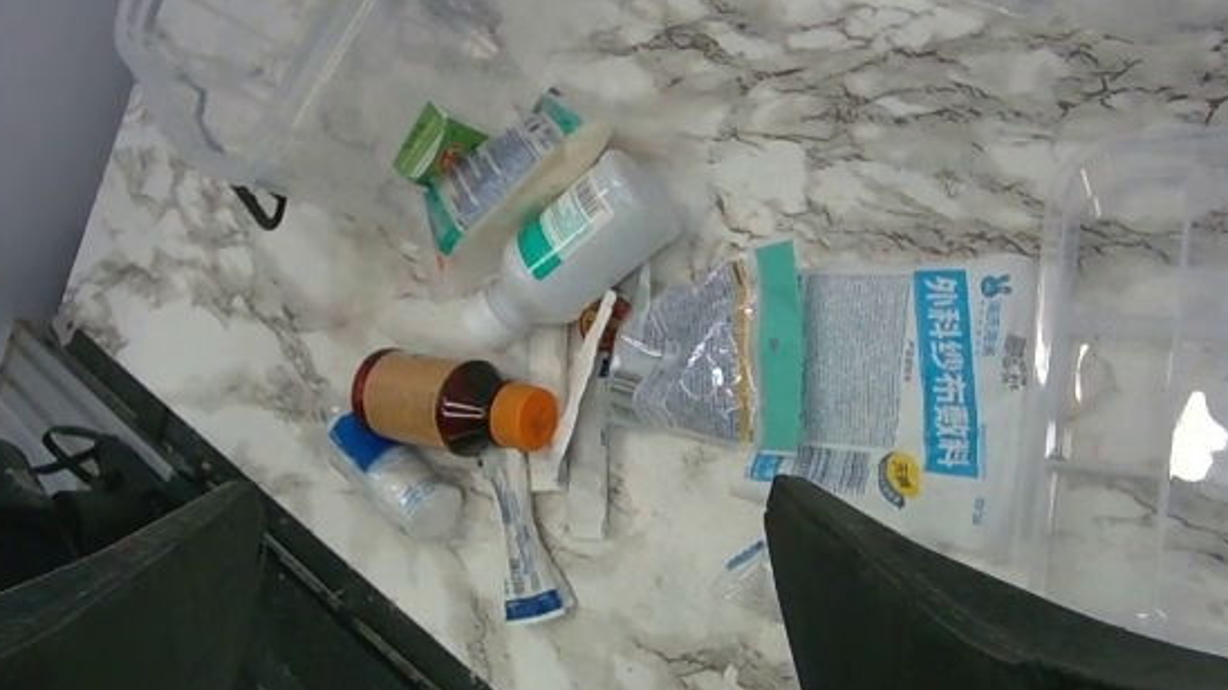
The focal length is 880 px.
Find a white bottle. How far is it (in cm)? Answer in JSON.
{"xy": [615, 218], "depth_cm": 35.1}
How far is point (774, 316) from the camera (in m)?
0.32
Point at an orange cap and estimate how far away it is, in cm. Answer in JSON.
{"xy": [525, 408], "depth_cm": 37.7}
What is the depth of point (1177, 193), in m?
0.28
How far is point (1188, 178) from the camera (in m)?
0.28
